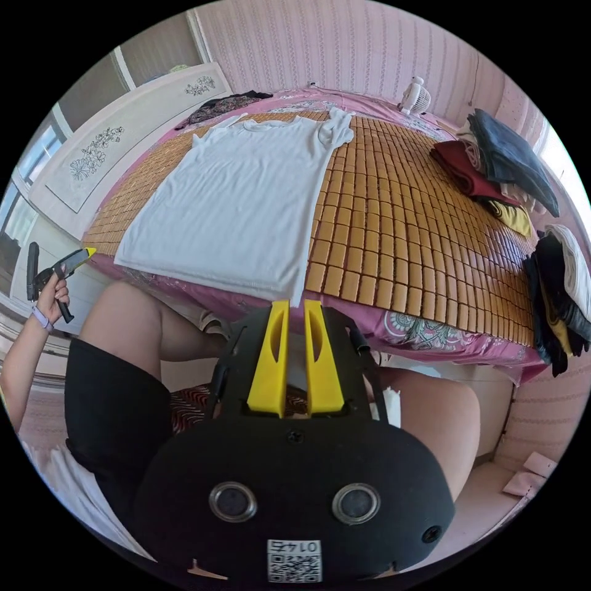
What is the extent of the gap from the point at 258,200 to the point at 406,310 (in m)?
0.312

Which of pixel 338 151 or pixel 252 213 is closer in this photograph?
pixel 252 213

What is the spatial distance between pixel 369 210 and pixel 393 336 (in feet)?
0.718

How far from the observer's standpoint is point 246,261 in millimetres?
247

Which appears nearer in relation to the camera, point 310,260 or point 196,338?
point 310,260

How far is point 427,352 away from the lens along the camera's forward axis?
0.901 feet

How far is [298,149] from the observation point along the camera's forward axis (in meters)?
0.354

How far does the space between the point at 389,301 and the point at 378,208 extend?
0.583 feet

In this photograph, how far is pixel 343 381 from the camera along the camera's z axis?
0.065m

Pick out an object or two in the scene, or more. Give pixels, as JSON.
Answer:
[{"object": "pink striped wall", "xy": [344, 49]}]

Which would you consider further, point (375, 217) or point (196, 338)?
point (196, 338)

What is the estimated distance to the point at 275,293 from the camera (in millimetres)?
237

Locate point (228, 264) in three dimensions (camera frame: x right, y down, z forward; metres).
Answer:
(-0.103, -0.056, 0.251)

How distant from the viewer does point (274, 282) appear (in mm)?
235

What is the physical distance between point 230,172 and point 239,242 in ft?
0.789

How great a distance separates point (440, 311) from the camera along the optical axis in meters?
0.205

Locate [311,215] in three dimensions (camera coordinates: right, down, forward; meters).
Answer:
(0.027, -0.138, 0.259)

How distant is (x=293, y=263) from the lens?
236 mm
